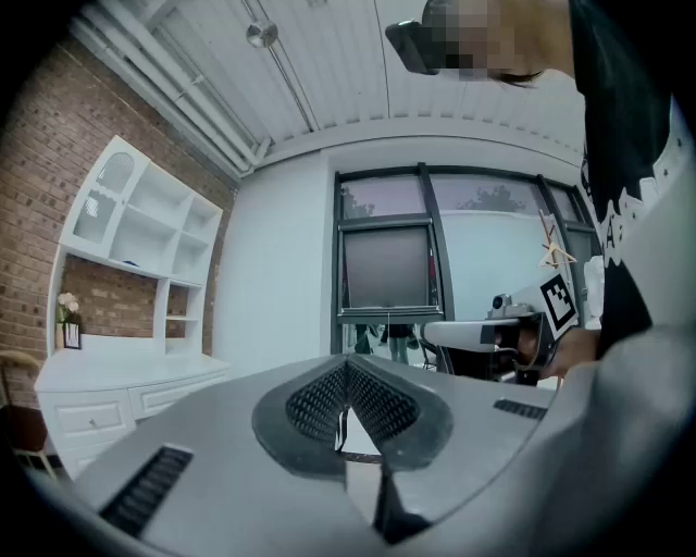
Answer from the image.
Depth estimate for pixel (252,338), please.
118.7cm.
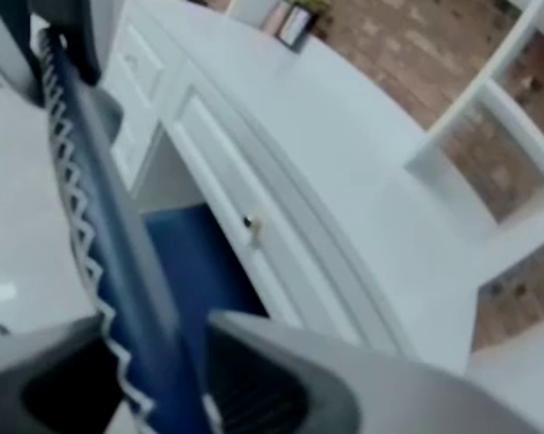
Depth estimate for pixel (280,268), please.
36.8cm.
